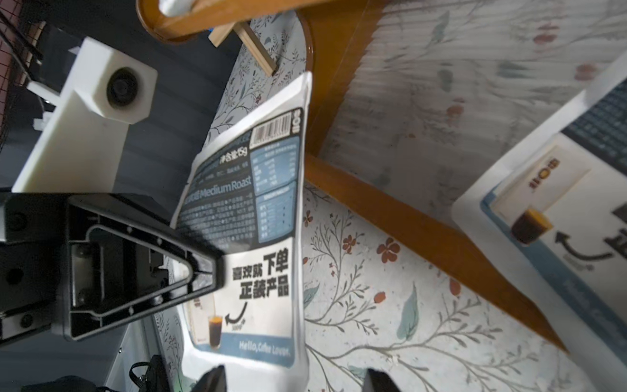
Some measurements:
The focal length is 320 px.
**i need the depth for the surface at [169, 303]**
Around 13.6 centimeters

**Is it the surface at [488, 17] or the held pouch located at [251, 242] that's farther from the camera?**
The surface at [488, 17]

**The surface at [54, 189] — depth?**
Around 13.3 centimeters

